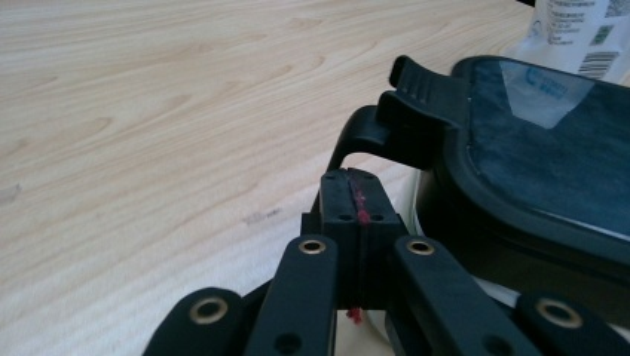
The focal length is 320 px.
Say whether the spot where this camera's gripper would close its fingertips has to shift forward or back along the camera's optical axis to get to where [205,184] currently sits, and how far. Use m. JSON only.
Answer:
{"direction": "forward", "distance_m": 0.056}

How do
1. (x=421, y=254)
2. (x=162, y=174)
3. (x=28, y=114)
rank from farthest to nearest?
(x=28, y=114), (x=162, y=174), (x=421, y=254)

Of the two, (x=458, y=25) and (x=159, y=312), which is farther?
(x=458, y=25)

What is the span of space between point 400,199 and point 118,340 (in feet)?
0.445

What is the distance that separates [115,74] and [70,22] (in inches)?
3.81

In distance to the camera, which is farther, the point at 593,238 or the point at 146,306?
the point at 146,306

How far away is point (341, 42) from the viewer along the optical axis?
29.6 centimetres

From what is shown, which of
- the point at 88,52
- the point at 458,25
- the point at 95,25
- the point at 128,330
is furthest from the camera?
the point at 458,25

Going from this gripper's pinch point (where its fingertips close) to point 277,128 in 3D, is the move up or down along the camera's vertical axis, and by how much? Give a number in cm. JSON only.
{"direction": "up", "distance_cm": 3.9}

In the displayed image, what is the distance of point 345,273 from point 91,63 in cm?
25.6

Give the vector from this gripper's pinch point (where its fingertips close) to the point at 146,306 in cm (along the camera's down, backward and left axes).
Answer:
(4.3, -1.2, 7.6)

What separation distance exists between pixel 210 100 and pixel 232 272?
12.8 centimetres

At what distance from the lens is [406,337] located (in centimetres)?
6.8

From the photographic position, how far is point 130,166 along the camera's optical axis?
0.566 feet

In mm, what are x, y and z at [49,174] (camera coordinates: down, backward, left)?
(-2, -164, 136)

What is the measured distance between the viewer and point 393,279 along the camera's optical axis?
0.244ft

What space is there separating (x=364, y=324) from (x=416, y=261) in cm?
7.5

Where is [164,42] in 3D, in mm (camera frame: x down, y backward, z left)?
(-113, -265, 125)

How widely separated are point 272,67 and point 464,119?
19.2cm

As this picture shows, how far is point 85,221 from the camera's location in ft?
0.485

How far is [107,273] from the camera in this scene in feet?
0.435

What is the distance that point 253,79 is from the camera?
0.240m

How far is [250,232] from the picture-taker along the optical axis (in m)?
0.153

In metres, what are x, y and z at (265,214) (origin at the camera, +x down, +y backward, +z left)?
(0.018, -0.161, 0.025)

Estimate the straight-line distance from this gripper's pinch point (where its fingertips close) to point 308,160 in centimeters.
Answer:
7.8

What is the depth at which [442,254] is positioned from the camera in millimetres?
67

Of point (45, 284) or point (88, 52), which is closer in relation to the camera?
point (45, 284)
